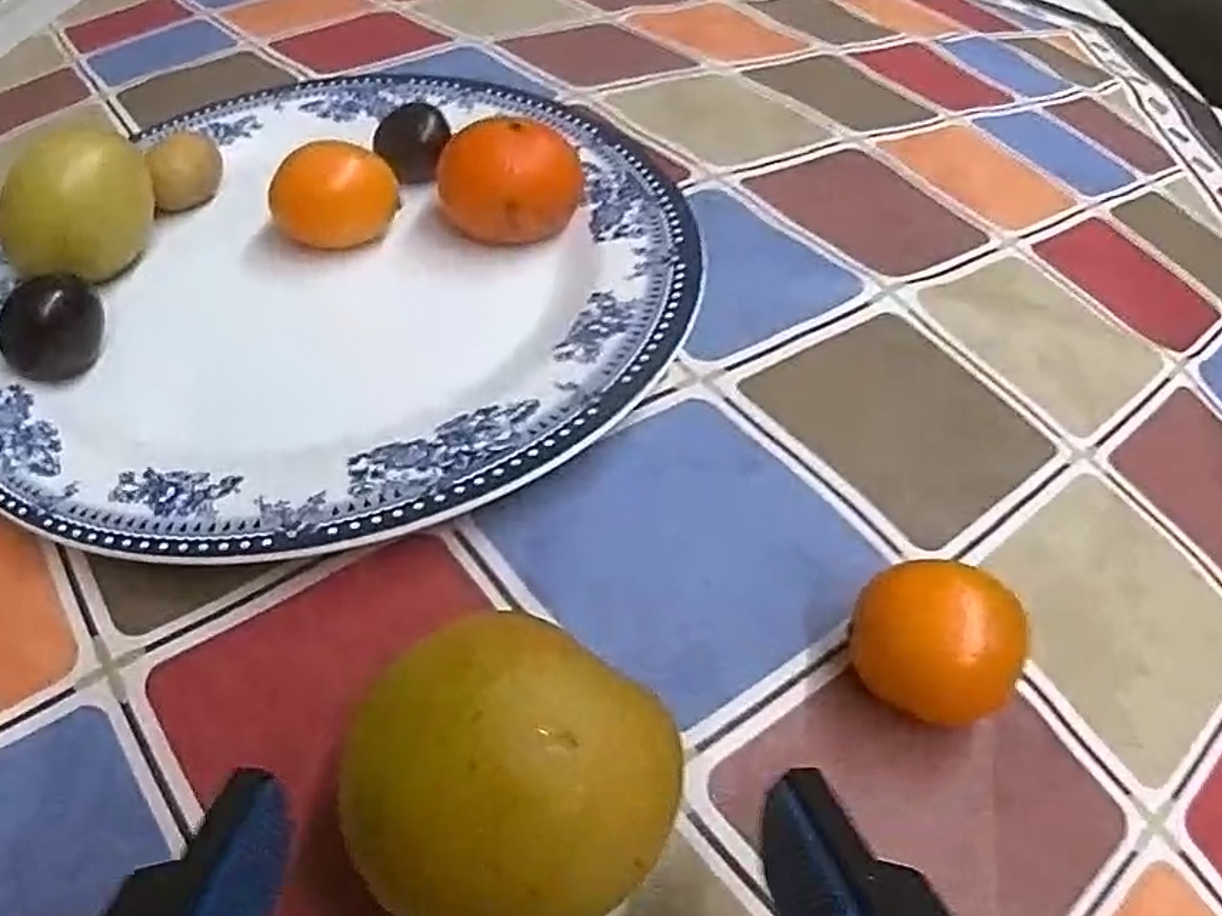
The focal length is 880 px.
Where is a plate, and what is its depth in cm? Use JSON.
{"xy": [663, 276], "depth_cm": 21.7}
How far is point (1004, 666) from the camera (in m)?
0.14
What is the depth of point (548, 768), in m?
0.11
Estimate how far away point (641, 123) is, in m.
0.30
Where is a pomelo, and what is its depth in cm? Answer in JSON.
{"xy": [509, 779], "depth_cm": 10.8}
